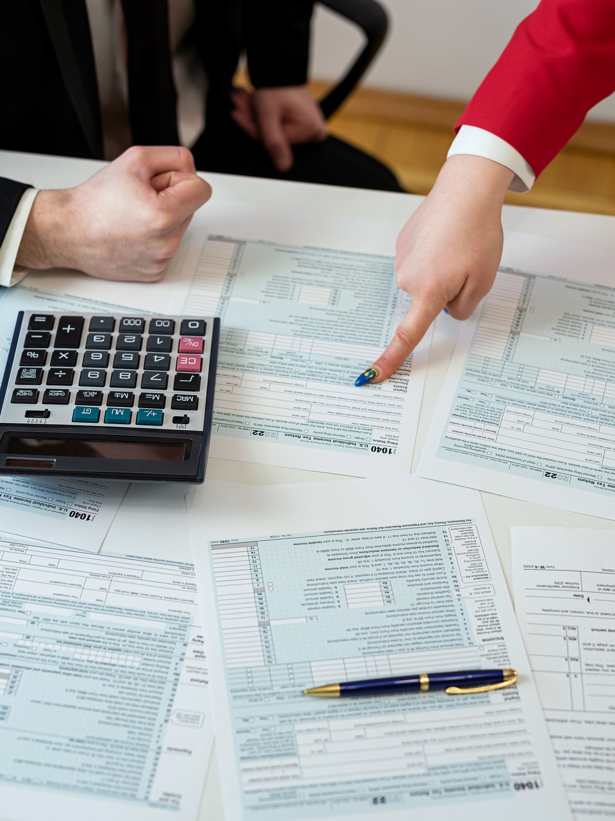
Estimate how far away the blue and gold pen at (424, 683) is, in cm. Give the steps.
Edge pixels: (304, 693), (517, 678)
Actual span across the line of sight ≈ 15.4 cm
Span in the image = √((517 - 304)² + (693 - 678)²) = 214 px
Focal length ≈ 860 px
Distance from the camera = focal length × actual span / span in the image = 860 × 15.4 / 214 = 61.9 cm
